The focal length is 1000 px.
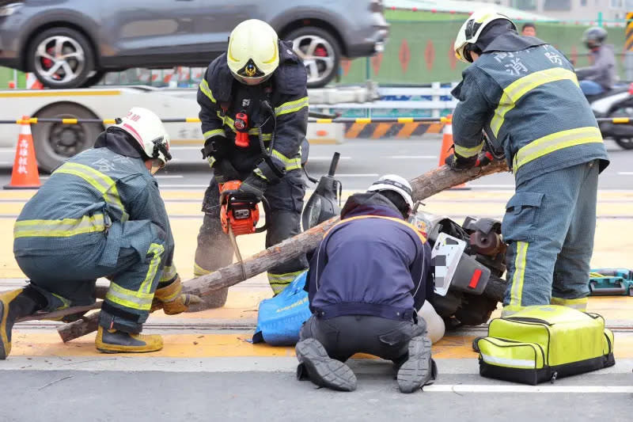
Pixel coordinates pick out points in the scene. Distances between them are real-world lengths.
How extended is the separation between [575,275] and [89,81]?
9.48m

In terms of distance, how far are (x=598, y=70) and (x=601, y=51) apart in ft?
0.99

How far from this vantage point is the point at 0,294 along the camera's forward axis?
16.9 feet

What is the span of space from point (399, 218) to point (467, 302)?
3.19ft

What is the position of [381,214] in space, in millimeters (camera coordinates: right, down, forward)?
(319, 19, 4895)

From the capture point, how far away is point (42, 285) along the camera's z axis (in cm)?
517

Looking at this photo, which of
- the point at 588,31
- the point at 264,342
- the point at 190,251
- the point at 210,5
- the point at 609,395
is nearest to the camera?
the point at 609,395

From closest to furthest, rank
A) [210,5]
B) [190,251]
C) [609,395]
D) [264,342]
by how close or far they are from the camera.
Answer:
[609,395] < [264,342] < [190,251] < [210,5]

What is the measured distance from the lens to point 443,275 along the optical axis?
17.5 ft

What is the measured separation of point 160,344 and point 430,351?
5.00ft

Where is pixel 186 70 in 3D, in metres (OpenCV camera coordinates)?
(-2.24, -2.41, 17.23)

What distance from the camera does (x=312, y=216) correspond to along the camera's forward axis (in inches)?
248

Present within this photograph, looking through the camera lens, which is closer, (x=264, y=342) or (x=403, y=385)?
(x=403, y=385)

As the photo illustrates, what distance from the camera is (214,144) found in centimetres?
619

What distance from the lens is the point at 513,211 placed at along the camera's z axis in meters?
5.11

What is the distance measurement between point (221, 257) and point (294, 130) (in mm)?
1061

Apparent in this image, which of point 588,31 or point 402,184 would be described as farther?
point 588,31

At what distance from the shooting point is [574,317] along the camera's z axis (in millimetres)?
4719

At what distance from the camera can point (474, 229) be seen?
5.82m

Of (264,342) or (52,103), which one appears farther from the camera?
(52,103)

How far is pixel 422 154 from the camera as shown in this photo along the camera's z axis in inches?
574

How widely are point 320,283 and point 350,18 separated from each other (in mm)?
8137

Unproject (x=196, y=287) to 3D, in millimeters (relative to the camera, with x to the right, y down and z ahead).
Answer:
(-693, 444, 5801)
